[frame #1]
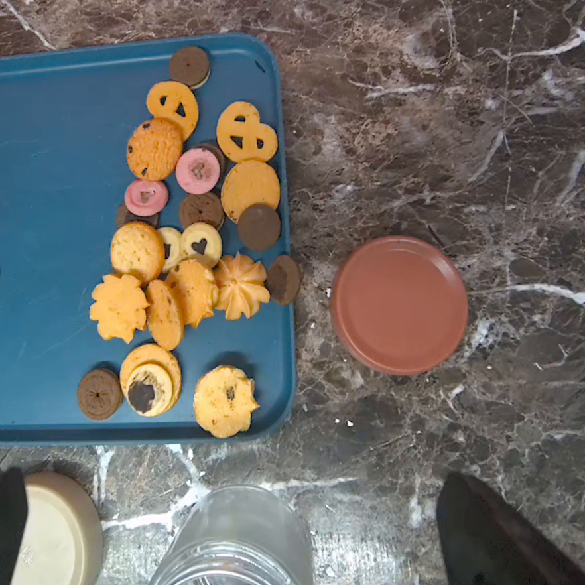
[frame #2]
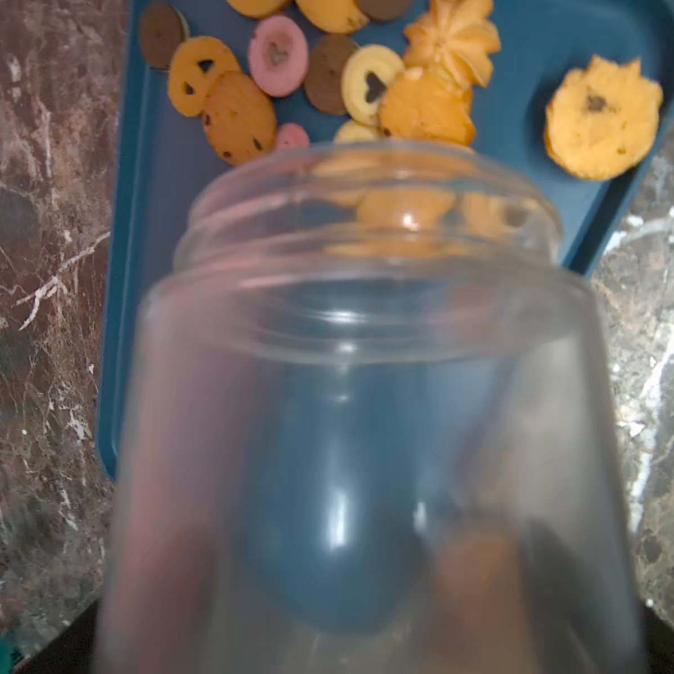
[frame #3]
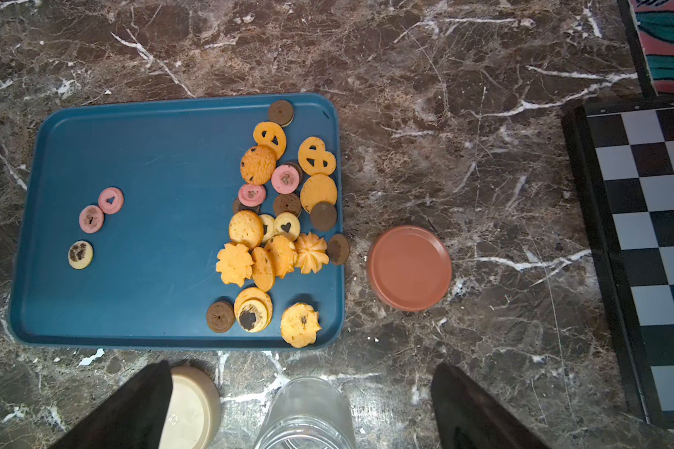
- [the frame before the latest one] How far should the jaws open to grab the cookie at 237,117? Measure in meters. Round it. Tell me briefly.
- Around 0.04 m across.
